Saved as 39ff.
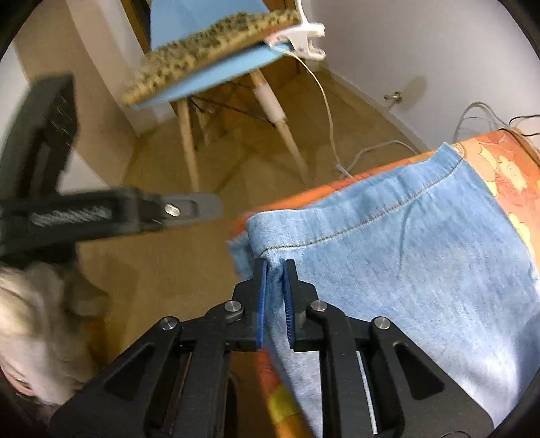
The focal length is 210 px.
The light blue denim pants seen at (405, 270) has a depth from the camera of 111 mm.
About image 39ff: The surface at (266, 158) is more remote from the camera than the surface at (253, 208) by 109 mm.
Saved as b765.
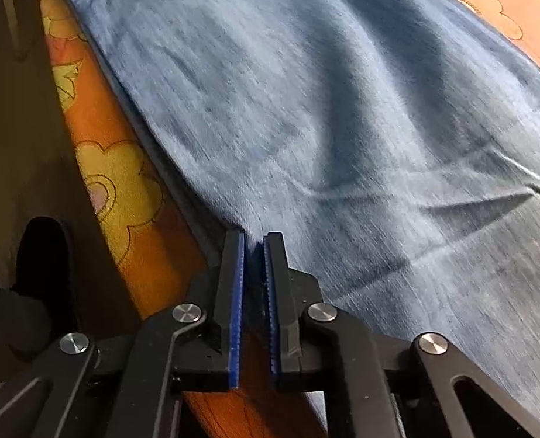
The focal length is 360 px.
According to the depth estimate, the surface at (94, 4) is 206 mm from the camera.
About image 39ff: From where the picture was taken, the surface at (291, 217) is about 147 mm away.
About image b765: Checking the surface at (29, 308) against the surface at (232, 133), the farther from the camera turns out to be the surface at (29, 308).
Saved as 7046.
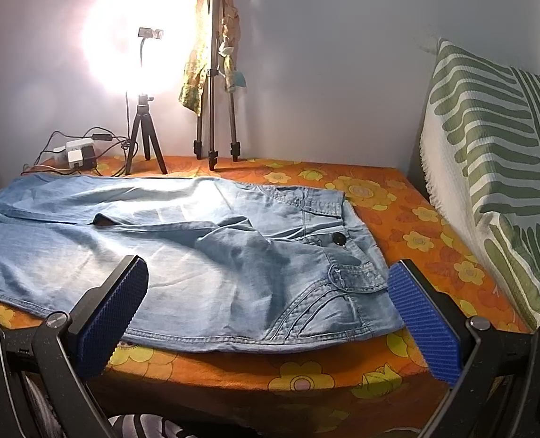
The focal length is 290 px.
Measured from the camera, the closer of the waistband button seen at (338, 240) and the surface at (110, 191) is the waistband button seen at (338, 240).
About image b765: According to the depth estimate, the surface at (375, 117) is 153 mm from the camera.
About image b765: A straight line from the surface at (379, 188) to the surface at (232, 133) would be 69 mm long.
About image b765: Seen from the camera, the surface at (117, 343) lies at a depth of 75 mm.
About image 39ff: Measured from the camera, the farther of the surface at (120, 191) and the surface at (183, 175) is the surface at (183, 175).
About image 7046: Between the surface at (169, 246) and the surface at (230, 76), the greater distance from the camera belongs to the surface at (230, 76).
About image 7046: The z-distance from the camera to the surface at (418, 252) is 501 mm.
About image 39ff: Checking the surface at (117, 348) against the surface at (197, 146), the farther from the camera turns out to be the surface at (197, 146).
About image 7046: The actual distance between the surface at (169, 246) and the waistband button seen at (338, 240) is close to 286 mm.
